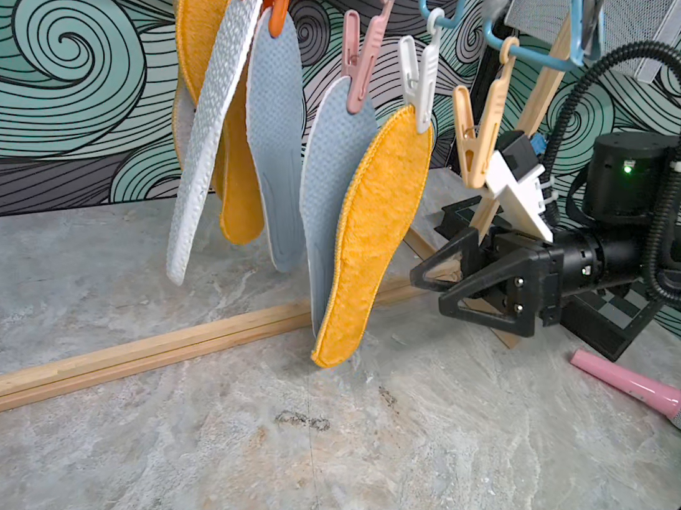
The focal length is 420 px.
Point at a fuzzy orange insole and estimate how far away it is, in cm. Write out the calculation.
Location: (385, 191)
Edges: (313, 360), (416, 123)
Span in the image = sqrt((416 - 313)^2 + (360 - 123)^2) = 258 px
Physical span: about 21.5 cm
Depth = focal length * physical span / span in the image = 420 * 21.5 / 258 = 35.0 cm
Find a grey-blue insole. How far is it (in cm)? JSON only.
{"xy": [343, 135], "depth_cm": 33.2}
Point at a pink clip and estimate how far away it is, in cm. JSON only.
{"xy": [355, 73], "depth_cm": 30.8}
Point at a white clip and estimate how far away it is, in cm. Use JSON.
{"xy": [414, 91], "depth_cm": 30.2}
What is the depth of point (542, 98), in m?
0.500
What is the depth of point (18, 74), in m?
0.504
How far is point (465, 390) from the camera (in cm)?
50.8
